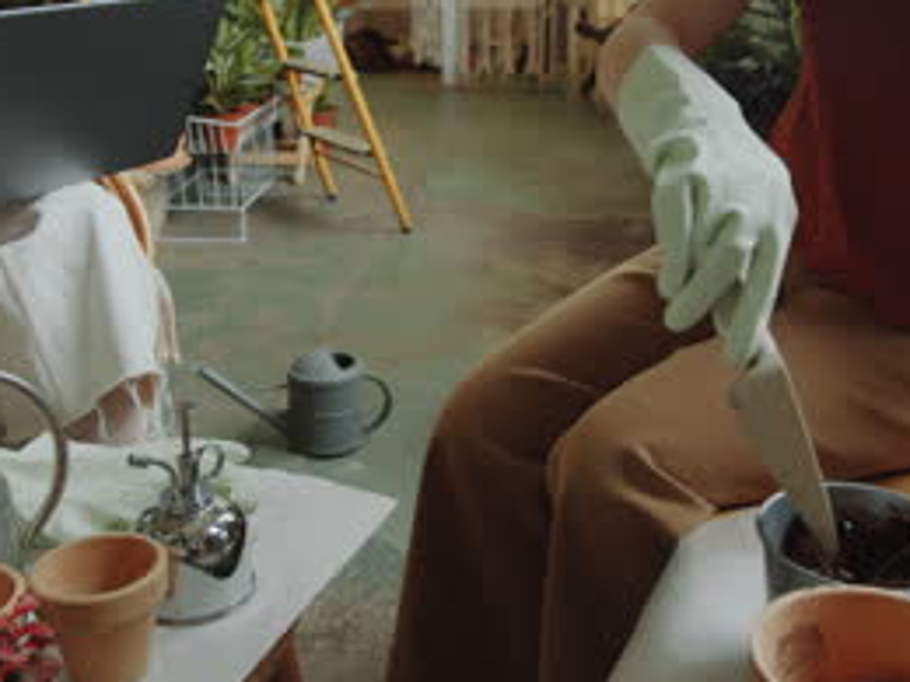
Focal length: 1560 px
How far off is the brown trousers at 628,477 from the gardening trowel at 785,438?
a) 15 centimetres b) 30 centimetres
b) 30 centimetres
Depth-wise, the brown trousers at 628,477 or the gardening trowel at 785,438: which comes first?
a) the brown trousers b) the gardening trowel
b) the gardening trowel
